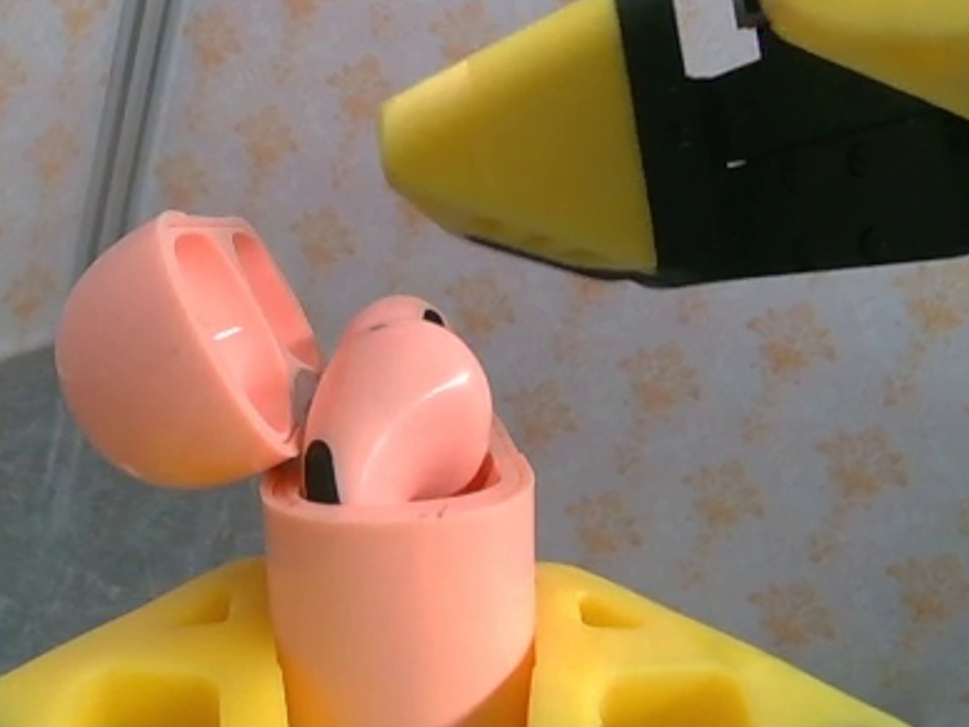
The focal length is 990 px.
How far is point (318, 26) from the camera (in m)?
0.762
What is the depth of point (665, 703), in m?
0.069
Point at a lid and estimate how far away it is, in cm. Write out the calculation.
Pixel: (188, 346)
Edge pixels: (118, 242), (254, 475)
Span in pixels = sqrt((254 - 118)^2 + (475 - 242)^2) = 270 px
True span ≈ 1.9 cm
Distance = focal length * true span / span in pixels = 990 * 1.9 / 270 = 7.0 cm
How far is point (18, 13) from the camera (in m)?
0.708
